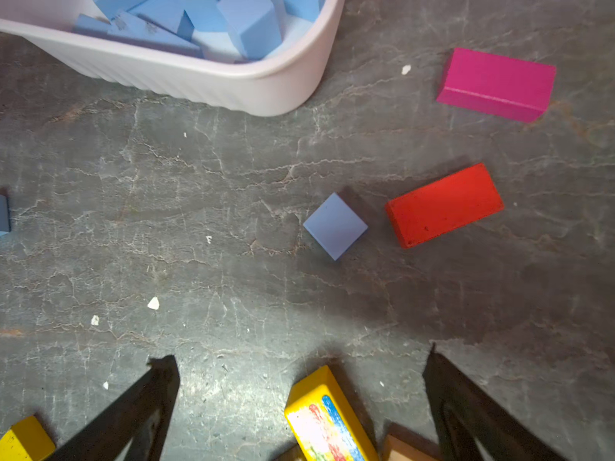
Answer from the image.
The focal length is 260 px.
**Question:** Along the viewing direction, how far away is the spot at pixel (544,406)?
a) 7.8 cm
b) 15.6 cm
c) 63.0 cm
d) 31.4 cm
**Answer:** b

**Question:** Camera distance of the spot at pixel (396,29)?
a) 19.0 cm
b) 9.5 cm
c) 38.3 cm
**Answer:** a

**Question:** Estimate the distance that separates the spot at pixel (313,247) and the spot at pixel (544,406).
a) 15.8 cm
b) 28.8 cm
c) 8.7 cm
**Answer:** a

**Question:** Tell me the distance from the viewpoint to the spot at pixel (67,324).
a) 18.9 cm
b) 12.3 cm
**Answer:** a

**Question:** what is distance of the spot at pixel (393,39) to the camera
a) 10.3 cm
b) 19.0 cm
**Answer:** b

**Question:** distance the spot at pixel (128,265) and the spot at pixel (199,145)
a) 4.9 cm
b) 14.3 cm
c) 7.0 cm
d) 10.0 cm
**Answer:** d

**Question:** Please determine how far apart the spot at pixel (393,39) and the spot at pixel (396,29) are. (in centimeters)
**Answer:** 0.8 cm

